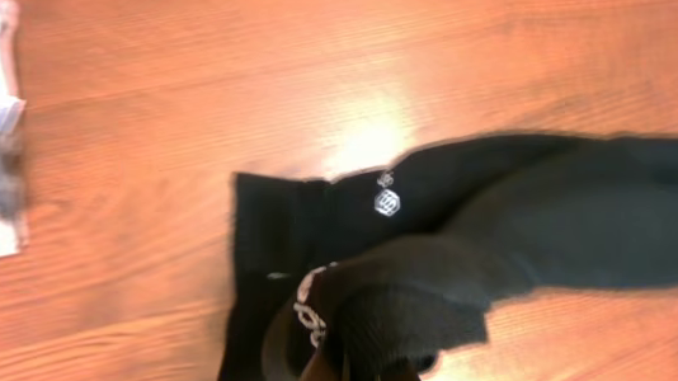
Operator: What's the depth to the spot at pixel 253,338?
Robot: 39.2 cm.
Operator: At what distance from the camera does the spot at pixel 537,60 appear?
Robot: 44.5 cm.
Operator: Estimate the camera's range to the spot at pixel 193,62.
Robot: 41.7 cm.
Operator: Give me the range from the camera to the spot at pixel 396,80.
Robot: 43.1 cm.
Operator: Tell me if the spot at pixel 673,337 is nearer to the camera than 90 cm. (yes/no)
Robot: Yes.
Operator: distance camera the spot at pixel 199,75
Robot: 41.7 cm.
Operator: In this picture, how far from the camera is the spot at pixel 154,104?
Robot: 41.2 cm.
